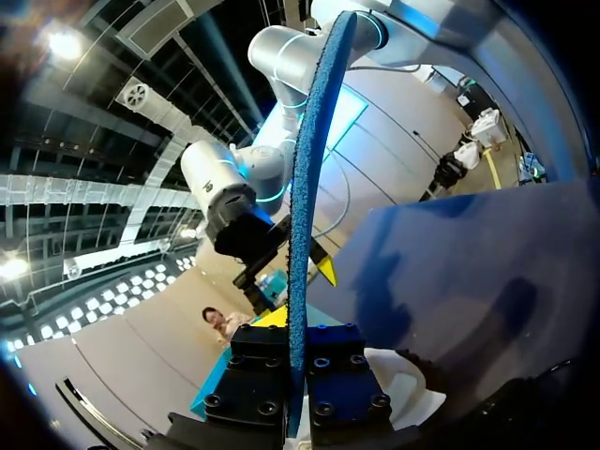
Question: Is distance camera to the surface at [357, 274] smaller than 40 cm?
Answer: no

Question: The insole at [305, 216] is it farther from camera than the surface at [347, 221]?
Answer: no

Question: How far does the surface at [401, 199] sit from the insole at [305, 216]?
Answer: 2311 mm

